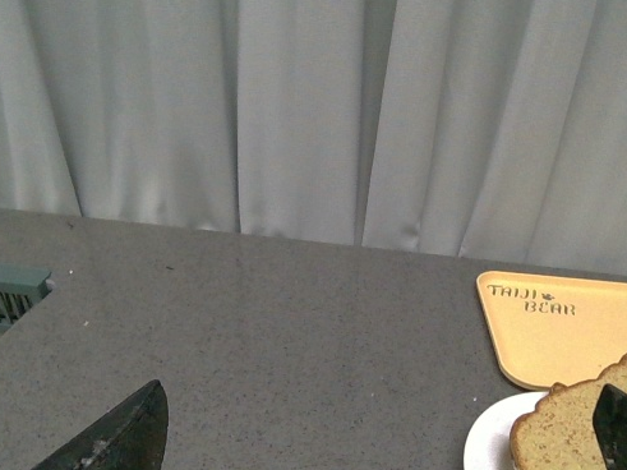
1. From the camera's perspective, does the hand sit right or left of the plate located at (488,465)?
Left
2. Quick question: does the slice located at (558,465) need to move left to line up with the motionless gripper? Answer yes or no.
Yes
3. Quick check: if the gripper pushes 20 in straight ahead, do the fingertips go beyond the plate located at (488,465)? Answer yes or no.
Yes
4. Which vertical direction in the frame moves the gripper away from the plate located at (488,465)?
Up
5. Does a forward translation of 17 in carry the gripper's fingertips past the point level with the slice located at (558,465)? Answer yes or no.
Yes
